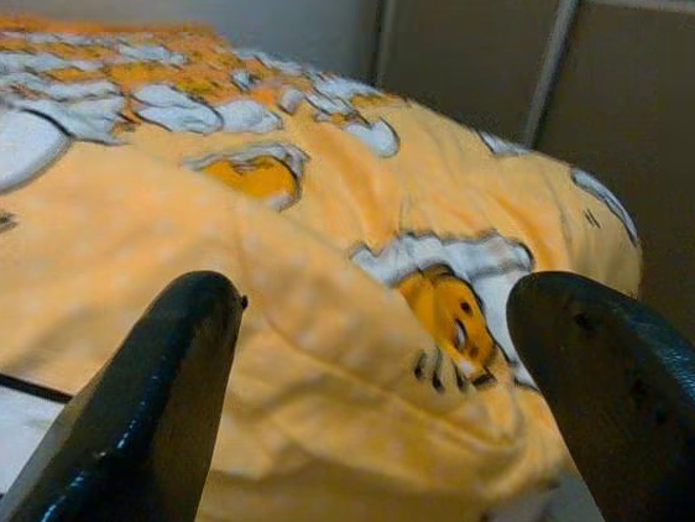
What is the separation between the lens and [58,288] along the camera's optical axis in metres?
0.294

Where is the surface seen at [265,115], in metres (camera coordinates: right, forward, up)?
(-0.112, 0.678, 0.198)

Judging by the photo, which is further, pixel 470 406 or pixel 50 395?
pixel 470 406

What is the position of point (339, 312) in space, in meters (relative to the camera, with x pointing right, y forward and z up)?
(-0.005, 0.308, -0.032)

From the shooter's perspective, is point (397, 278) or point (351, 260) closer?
point (351, 260)

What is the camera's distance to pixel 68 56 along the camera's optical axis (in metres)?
0.907

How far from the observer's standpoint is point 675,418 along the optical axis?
2.40 inches

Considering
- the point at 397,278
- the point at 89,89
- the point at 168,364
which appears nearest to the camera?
the point at 168,364

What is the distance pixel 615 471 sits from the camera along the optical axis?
74 mm

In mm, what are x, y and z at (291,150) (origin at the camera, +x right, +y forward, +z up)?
(-64, 572, 126)

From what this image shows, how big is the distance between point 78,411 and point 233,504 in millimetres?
269

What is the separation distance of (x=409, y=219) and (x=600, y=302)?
1.287 ft

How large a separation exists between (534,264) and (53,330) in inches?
15.53

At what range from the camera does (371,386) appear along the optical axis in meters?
0.315

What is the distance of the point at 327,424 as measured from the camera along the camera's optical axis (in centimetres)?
30.9

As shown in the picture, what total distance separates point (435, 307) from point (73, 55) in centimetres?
88.5

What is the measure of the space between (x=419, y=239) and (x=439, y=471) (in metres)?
0.195

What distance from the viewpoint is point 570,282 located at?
0.087m

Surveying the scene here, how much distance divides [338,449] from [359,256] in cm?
16.0

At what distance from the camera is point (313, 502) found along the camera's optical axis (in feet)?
1.054

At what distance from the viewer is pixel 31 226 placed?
31.4 cm

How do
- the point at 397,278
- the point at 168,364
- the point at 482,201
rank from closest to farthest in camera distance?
the point at 168,364 → the point at 397,278 → the point at 482,201

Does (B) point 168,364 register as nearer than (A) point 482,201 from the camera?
Yes
